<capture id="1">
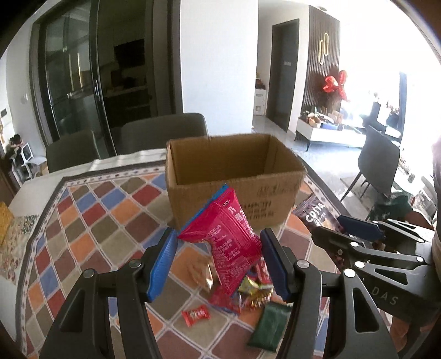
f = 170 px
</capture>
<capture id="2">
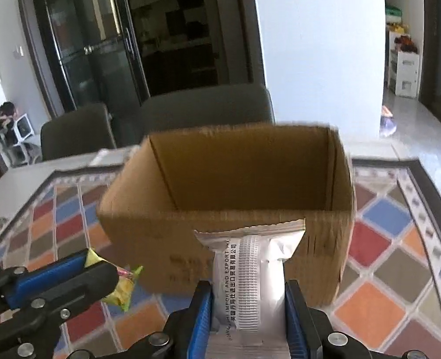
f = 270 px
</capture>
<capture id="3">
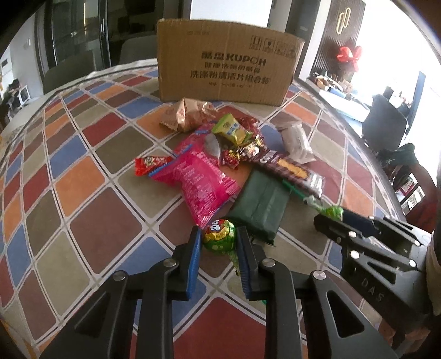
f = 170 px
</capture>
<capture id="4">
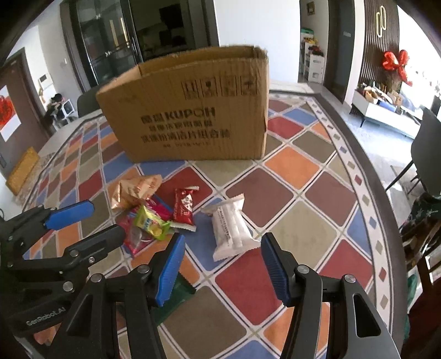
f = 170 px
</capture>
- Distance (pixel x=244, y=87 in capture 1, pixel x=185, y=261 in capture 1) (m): 1.346
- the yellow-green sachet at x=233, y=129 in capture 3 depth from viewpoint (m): 0.180
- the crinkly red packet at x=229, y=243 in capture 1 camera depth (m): 0.112
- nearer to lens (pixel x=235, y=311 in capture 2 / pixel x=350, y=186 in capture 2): pixel x=235, y=311 in capture 2
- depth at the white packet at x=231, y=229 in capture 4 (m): 0.161
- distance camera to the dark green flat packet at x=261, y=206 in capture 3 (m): 0.149
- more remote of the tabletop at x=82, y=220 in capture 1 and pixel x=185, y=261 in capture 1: tabletop at x=82, y=220 in capture 1
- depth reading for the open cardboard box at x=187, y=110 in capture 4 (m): 0.185
